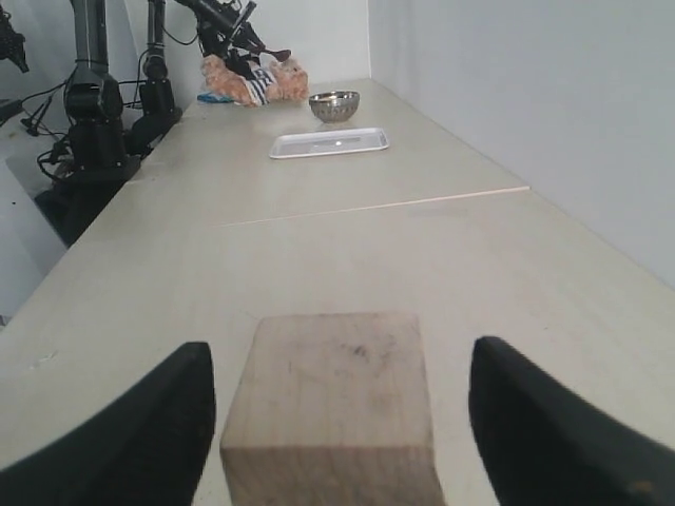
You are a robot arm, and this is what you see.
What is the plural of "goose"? Geese
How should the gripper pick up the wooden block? Squeeze its opposite sides
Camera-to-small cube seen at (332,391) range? 0.12 m
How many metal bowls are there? There is one metal bowl.
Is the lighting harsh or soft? The lighting is soft and fairly even.
